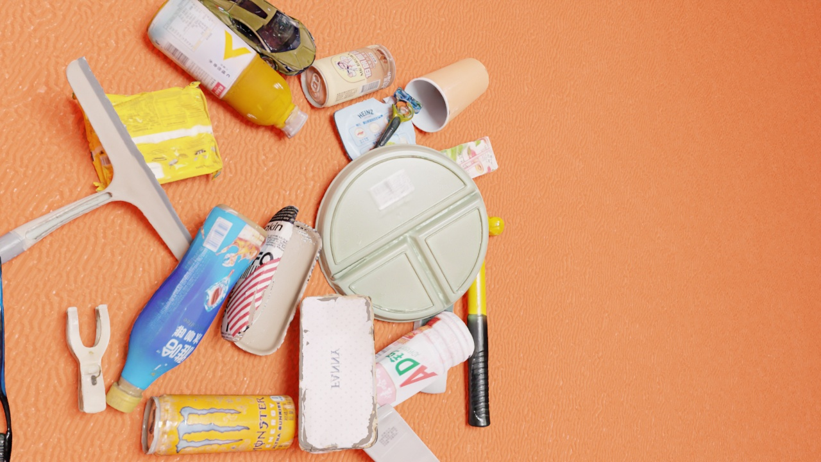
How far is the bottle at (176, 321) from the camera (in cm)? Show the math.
Edge pixels: (244, 216), (115, 409)
Real size ≈ 23.3 cm
Size in the image = √((244 - 115)² + (409 - 216)²) = 232 px
Focal length ≈ 590 px
Distance = focal length × real size / size in the image = 590 × 23.3 / 232 = 59.3 cm
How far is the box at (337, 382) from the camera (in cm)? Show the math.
Edge pixels: (336, 294), (336, 450)
Real size ≈ 17.5 cm
Size in the image = 450 - 294 = 156 px
Distance = focal length × real size / size in the image = 590 × 17.5 / 156 = 66.2 cm
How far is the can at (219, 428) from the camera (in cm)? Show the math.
Edge pixels: (142, 424), (295, 424)
Real size ≈ 15.8 cm
Size in the image = 295 - 142 = 153 px
Distance = focal length × real size / size in the image = 590 × 15.8 / 153 = 60.9 cm
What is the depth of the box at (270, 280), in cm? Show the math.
Edge pixels: (297, 208), (238, 347)
Real size ≈ 16.9 cm
Size in the image = √((297 - 238)² + (347 - 208)²) = 151 px
Distance = focal length × real size / size in the image = 590 × 16.9 / 151 = 66.0 cm
